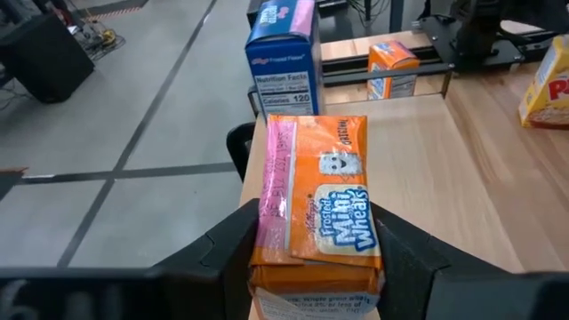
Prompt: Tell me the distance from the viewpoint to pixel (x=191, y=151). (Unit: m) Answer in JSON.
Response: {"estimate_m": 1.86}

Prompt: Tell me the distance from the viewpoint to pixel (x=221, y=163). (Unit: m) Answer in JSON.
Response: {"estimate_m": 1.74}

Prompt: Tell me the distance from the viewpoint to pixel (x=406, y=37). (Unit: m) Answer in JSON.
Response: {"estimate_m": 0.64}

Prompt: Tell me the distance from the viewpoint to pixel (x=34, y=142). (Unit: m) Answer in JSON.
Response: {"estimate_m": 2.28}

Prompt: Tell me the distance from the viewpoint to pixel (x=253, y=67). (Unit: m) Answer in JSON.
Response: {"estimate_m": 0.19}

